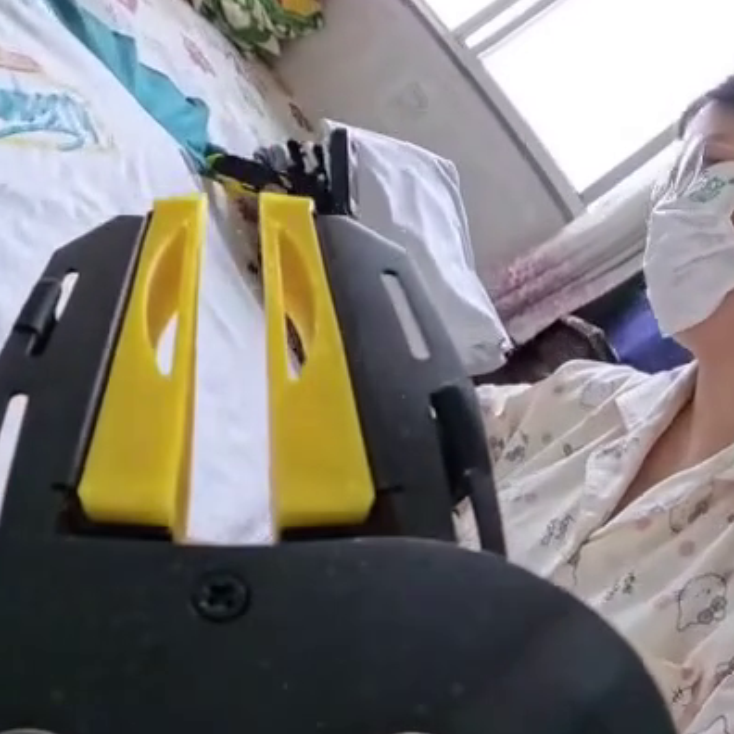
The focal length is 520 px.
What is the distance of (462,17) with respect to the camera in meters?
2.331

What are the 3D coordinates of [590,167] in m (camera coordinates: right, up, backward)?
(1.128, 0.874, -2.351)

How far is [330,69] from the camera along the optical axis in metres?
2.161

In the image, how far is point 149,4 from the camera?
42.35 inches

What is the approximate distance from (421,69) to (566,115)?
31.65 inches

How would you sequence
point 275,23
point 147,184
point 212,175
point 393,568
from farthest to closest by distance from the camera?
point 275,23
point 212,175
point 147,184
point 393,568

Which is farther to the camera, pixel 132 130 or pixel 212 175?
pixel 212 175

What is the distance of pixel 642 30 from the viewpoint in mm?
2167

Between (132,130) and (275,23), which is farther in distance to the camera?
(275,23)

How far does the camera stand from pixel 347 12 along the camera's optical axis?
2.077 metres

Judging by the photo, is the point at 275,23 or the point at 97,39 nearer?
the point at 97,39

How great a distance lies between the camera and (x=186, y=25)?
1.342 m

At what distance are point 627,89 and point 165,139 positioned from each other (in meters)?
2.442

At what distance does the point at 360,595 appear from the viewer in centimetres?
5.9

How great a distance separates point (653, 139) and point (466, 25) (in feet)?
3.664

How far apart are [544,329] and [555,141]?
3.664ft

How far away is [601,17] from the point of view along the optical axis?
219.6cm

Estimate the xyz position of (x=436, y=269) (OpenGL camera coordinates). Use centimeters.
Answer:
(13.7, 18.2, -101.1)

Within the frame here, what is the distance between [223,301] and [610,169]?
2.269m

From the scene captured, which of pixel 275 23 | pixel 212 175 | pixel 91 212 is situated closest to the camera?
pixel 91 212

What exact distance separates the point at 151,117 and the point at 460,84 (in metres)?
1.739

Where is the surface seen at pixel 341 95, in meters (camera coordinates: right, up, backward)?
(-0.077, 1.224, -2.173)

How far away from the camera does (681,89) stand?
218.8cm
